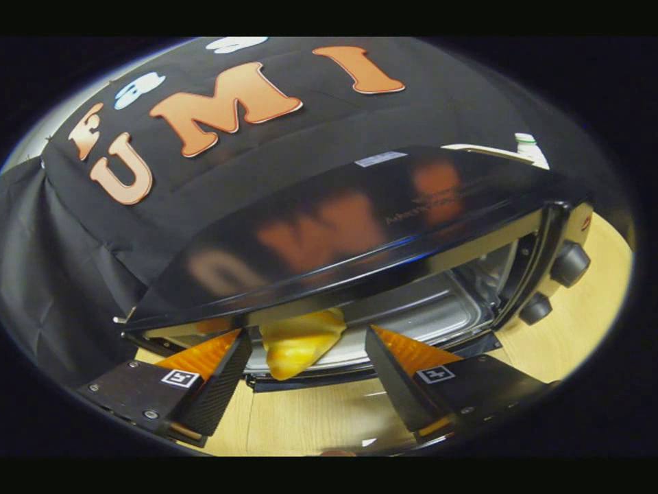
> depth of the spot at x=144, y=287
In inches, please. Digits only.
27.8
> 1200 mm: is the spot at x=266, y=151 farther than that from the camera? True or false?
False.
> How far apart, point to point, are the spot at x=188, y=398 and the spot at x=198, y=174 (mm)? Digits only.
778
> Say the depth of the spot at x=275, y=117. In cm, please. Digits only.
54.0
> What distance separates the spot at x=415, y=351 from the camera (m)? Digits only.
0.104
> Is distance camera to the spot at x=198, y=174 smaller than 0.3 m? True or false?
False.
